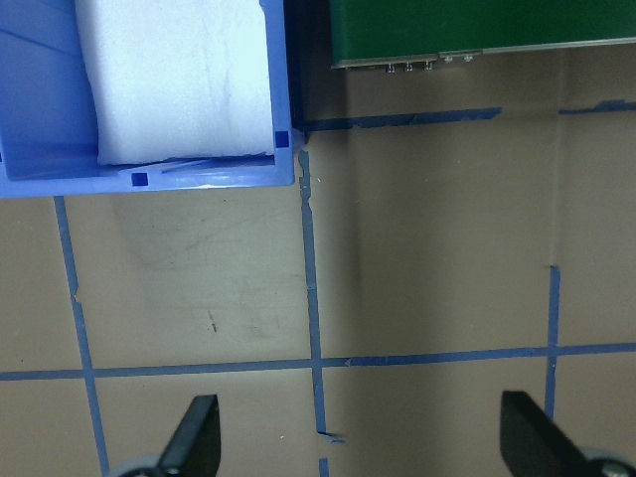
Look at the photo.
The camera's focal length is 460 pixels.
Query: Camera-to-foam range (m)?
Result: Approximately 0.391 m
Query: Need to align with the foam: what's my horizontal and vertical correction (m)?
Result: Left 0.136 m, up 0.175 m
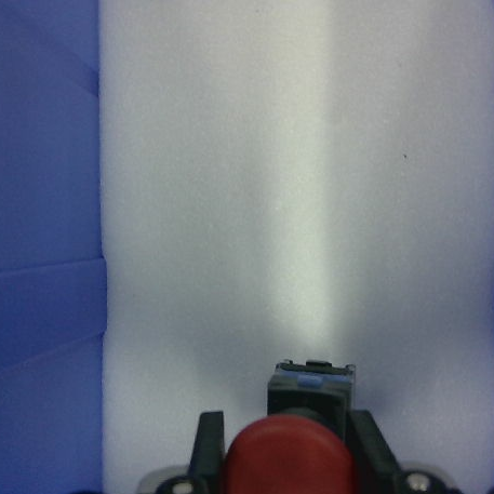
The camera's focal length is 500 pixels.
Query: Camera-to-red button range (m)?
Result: Approximately 0.137 m
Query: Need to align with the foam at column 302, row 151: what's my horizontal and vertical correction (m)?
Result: Right 0.011 m, up 0.097 m
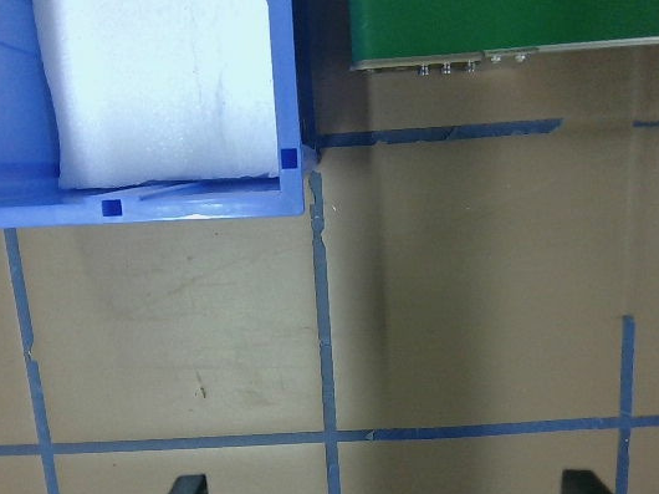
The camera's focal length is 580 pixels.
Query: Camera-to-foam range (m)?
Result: Approximately 0.392 m
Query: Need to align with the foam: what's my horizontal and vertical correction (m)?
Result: Left 0.134 m, up 0.177 m
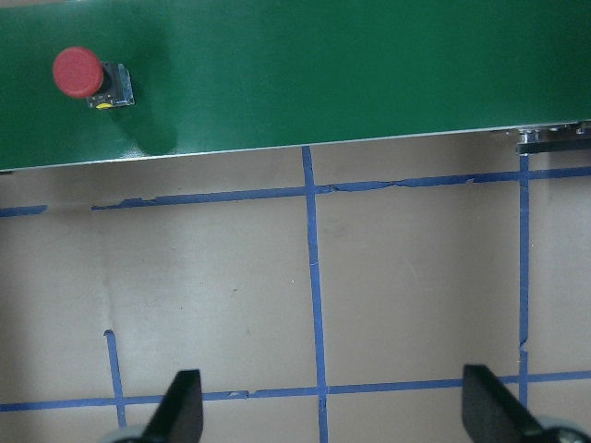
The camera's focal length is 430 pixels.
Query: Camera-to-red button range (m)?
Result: Approximately 0.344 m
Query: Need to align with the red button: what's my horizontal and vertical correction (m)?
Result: Left 0.190 m, up 0.162 m
